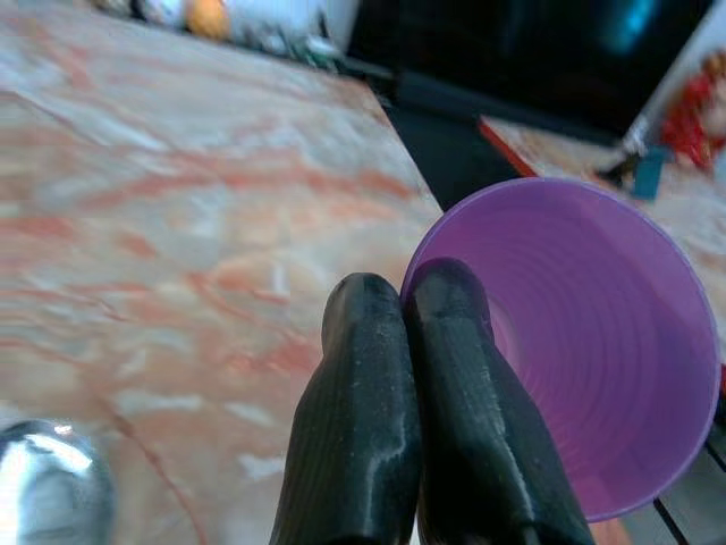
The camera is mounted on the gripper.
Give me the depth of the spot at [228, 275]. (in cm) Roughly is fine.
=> ~30 cm
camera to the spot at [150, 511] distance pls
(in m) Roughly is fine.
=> ~0.18 m
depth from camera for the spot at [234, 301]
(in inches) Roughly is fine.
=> ~11 in
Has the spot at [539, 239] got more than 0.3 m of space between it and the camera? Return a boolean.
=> false
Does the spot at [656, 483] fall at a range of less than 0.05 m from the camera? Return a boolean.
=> false
